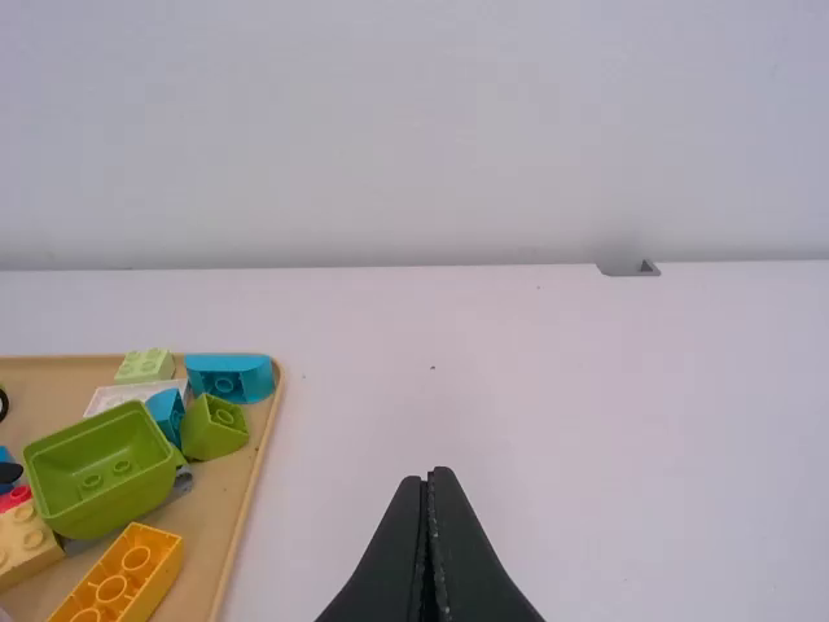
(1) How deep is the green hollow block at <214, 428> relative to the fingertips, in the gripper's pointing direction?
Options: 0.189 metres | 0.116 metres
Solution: 0.189 metres
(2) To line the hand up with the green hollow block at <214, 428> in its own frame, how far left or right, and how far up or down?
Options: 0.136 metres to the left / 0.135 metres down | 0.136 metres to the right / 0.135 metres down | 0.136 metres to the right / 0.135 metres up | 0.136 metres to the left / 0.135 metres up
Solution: 0.136 metres to the left / 0.135 metres down
